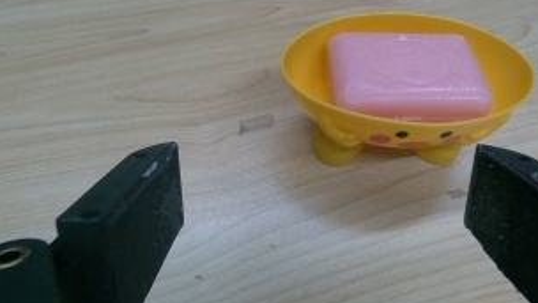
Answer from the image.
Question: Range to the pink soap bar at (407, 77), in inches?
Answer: 7 inches

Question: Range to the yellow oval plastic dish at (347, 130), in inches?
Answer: 7 inches

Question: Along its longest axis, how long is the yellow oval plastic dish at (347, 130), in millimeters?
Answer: 118 millimeters

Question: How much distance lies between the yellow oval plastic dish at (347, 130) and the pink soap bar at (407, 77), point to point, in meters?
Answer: 0.04 meters

